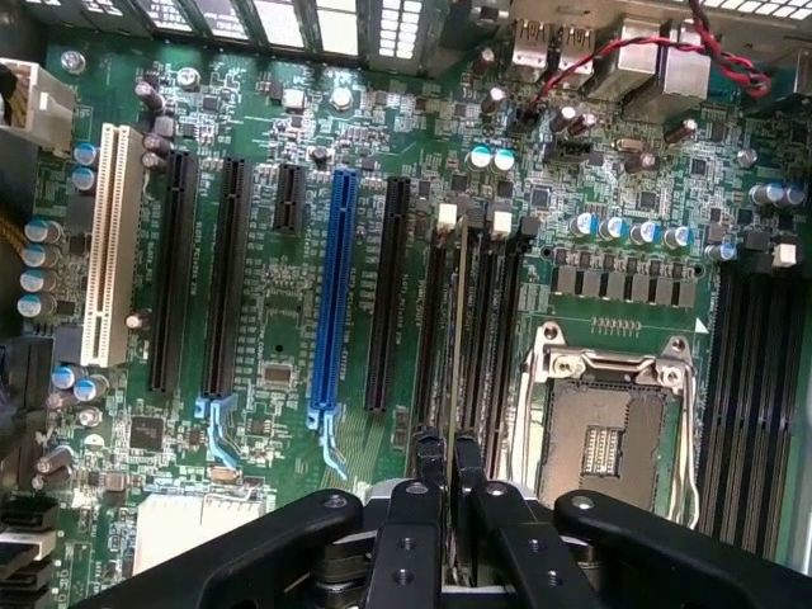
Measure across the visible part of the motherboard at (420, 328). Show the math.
Actual span ~ 27.3 cm
Edges: (26, 318), (710, 336)
Apparent span = sqrt((710 - 26)**2 + (336 - 318)**2) = 684 px
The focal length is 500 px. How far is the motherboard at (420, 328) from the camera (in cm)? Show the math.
Distance = focal length * actual span / apparent span = 500 * 27.3 / 684 = 20.0 cm
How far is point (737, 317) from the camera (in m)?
0.209
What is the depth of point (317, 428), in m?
0.185
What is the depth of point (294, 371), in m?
0.197
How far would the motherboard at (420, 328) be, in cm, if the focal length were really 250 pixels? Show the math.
Distance = focal length * actual span / apparent span = 250 * 27.3 / 684 = 10.0 cm
